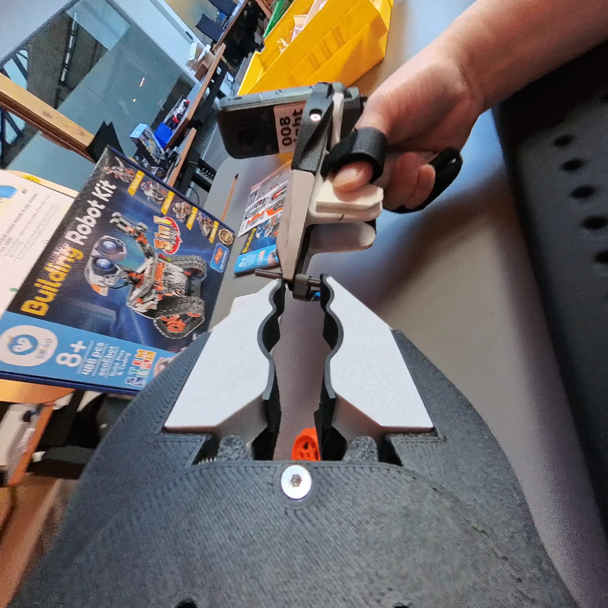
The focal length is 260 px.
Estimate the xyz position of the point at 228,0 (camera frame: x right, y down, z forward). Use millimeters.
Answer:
(-1215, -4909, 4121)

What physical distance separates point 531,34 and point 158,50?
279.85 inches

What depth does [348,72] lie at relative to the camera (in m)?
0.401

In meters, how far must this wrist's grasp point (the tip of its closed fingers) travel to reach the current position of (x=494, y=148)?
0.202

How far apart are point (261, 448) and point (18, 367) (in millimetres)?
273

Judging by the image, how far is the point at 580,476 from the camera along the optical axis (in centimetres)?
11.8

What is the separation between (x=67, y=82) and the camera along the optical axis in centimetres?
363.2

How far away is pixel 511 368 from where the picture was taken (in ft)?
0.491

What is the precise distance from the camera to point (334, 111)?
0.173m

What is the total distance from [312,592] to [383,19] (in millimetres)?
535

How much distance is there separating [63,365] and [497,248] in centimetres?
44.4

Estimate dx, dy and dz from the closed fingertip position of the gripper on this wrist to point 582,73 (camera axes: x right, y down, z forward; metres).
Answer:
(0.184, -0.137, 0.015)

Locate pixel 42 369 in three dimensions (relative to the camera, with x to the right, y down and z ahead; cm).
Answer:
(-29.0, 7.3, 28.3)

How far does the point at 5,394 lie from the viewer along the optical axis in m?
0.330

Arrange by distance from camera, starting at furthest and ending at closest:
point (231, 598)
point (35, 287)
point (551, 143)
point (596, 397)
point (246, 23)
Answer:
point (246, 23) → point (35, 287) → point (551, 143) → point (596, 397) → point (231, 598)

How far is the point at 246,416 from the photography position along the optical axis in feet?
0.223

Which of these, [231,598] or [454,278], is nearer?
[231,598]

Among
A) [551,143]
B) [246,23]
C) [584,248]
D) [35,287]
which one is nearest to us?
[584,248]

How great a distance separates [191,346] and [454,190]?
243mm

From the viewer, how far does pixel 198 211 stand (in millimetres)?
457

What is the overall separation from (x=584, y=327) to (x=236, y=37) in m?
5.208

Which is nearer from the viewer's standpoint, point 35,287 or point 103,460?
point 103,460

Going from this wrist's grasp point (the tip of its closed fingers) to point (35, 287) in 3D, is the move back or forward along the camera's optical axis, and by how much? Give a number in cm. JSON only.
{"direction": "forward", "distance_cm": 13.6}

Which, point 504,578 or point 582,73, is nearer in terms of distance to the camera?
point 504,578

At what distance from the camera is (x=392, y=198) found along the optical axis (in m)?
0.189

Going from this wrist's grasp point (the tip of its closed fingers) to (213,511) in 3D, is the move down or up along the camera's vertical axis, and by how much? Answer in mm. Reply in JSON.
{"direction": "down", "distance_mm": 52}

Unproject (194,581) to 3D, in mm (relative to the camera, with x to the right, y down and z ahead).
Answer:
(-17, 42, 39)
